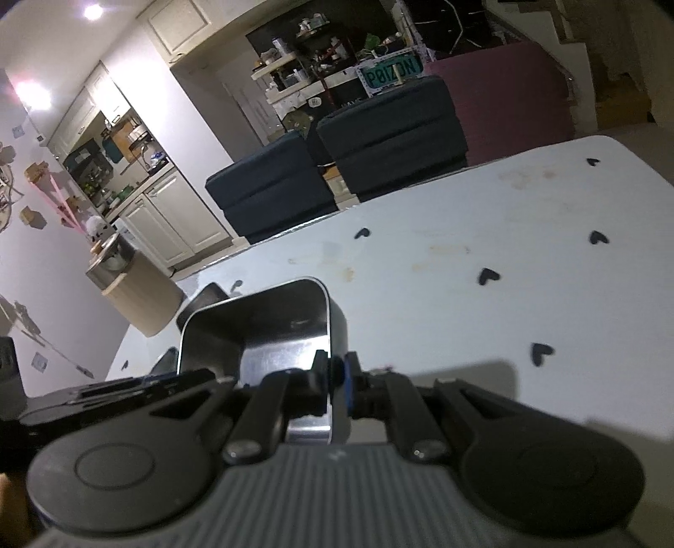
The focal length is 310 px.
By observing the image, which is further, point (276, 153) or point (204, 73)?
point (204, 73)

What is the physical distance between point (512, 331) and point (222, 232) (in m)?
2.513

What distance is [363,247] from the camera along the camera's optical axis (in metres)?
0.477

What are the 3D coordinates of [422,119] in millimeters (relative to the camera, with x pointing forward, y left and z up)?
(764, -226, 471)

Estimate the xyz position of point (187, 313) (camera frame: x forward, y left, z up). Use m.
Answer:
(0.516, 0.282, -0.050)

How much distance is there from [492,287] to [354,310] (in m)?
0.174

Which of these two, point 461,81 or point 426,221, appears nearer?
point 426,221

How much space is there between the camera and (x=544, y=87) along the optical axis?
131.7 centimetres

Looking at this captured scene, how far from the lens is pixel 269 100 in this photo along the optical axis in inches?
70.09

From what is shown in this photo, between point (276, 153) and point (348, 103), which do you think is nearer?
point (276, 153)

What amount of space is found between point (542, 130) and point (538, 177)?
1.667 meters

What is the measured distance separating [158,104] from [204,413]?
2338mm

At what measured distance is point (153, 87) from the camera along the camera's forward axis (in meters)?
1.492

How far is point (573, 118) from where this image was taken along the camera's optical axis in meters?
1.522

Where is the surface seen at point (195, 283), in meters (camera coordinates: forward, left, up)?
(0.683, 0.350, 0.007)

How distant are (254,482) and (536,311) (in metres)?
0.318

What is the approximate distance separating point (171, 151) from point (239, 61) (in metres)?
0.847

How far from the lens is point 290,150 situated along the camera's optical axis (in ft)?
2.788

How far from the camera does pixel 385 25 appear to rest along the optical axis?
1543 mm

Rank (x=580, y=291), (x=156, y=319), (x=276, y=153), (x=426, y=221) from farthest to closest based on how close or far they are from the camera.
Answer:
(x=276, y=153) > (x=156, y=319) > (x=426, y=221) > (x=580, y=291)

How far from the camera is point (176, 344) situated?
0.549 meters

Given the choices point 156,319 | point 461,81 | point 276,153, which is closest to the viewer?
point 156,319

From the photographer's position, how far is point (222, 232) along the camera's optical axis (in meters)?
2.442
